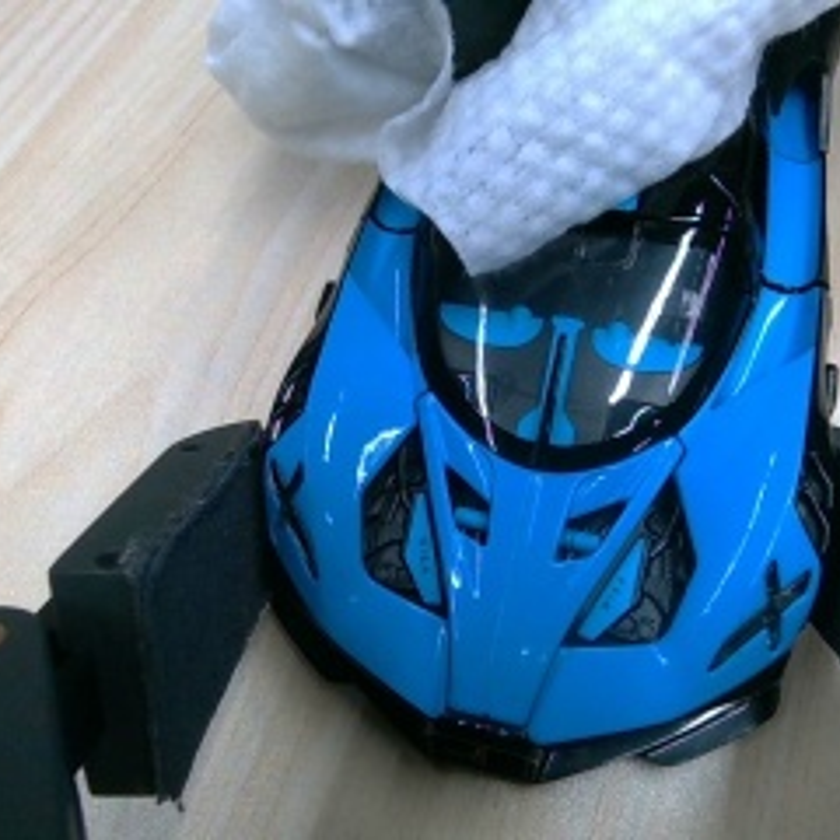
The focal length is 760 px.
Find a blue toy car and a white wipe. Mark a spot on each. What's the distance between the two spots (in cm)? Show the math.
Blue toy car: at (551, 488), depth ≈ 7.9 cm
White wipe: at (607, 96), depth ≈ 8.4 cm
Difference across the image ≈ 4.4 cm
Depth difference = 8.4 − 7.9 = 0.5 cm
Straight-line distance = √(difference across the image² + depth difference²) = √(4.4² + 0.5²) = 4.4 cm
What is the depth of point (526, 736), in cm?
8.1
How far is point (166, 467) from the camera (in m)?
0.078
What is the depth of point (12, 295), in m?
0.135
